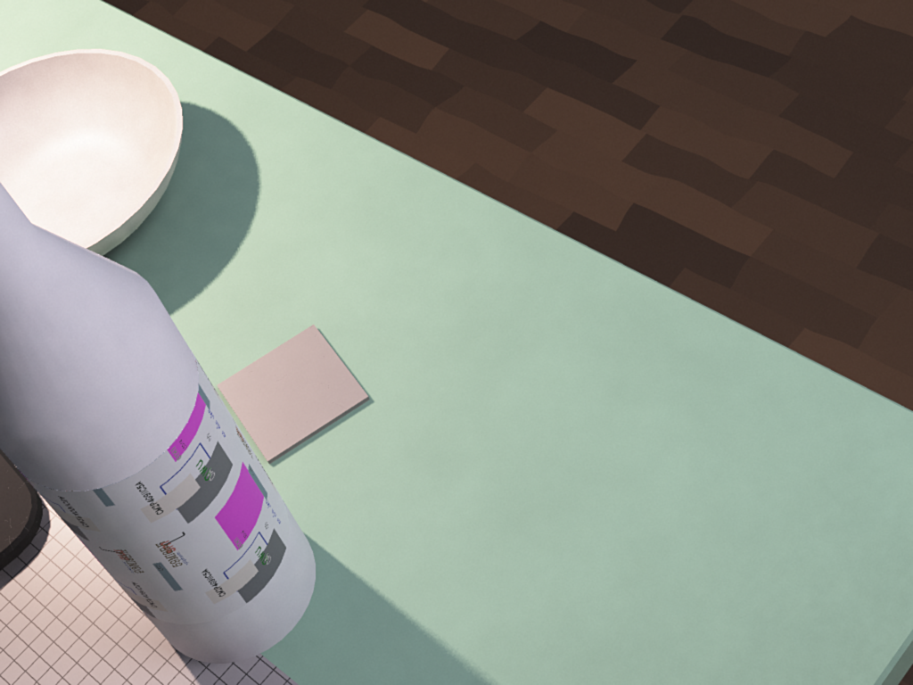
I need to know: is the tile at pixel (292, 393) over 1 m from the camera? (yes/no)
no

closer one? the bowl at pixel (88, 143) / the spot at pixel (86, 633)
Reply in plain English.
the spot at pixel (86, 633)

Estimate the depth separation of the spot at pixel (836, 152) relative to the spot at pixel (20, 549). Answer in metres. Round it. Reply in plain English.
It's 0.92 m deeper.

Find the depth of the spot at pixel (345, 383). Answer in metres. Round it. Reply in plain English.
It's roughly 0.71 m from the lens.

